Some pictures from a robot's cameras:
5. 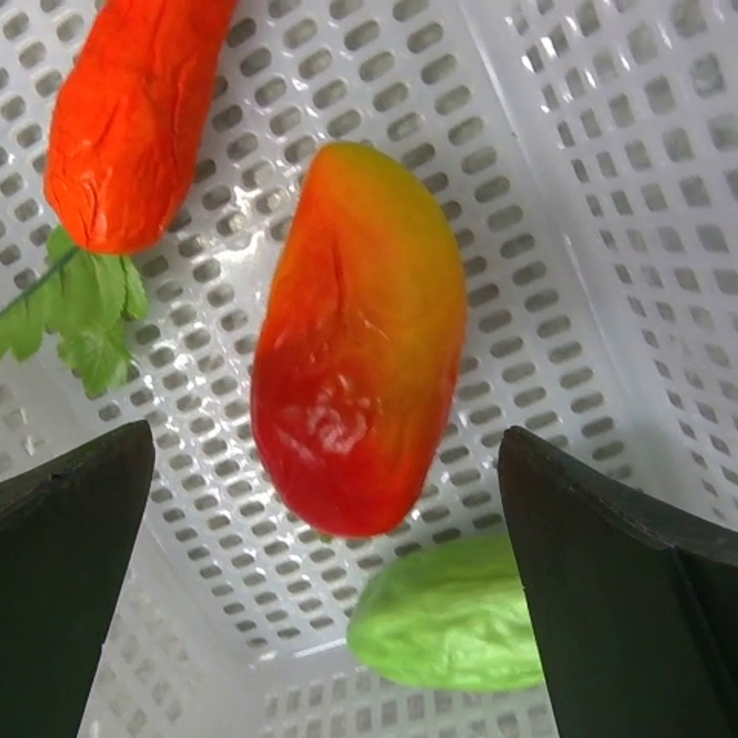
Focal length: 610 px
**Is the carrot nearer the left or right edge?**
left

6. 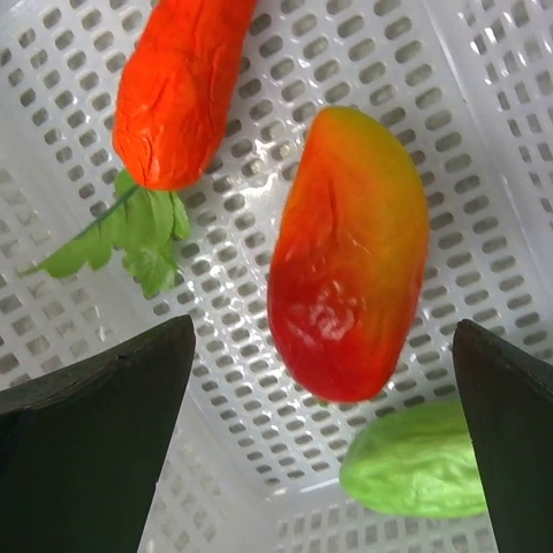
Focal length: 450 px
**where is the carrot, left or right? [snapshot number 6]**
left

